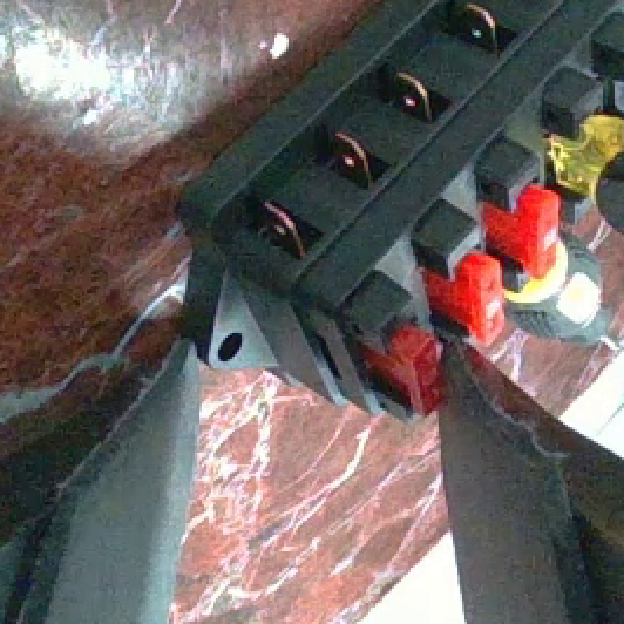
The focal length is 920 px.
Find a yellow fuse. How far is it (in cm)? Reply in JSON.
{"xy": [580, 160], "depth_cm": 15.0}
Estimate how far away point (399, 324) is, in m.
0.129
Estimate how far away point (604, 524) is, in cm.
7.6
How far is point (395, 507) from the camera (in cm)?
25.4
